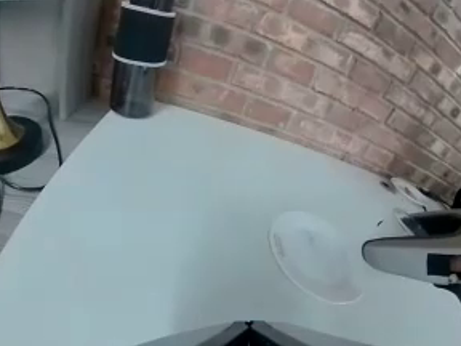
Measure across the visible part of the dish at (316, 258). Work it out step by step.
True span ≈ 15.1 cm
Edges: (276, 217), (358, 299)
Span in pixels = sqrt((358 - 276)^2 + (299 - 217)^2) = 116 px
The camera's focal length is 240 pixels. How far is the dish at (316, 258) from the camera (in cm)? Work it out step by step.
Distance = focal length * true span / span in pixels = 240 * 15.1 / 116 = 31.2 cm
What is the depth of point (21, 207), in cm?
21.9
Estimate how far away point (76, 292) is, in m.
0.174
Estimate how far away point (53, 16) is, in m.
0.306
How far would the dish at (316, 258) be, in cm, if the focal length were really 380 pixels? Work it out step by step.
Distance = focal length * true span / span in pixels = 380 * 15.1 / 116 = 49.5 cm
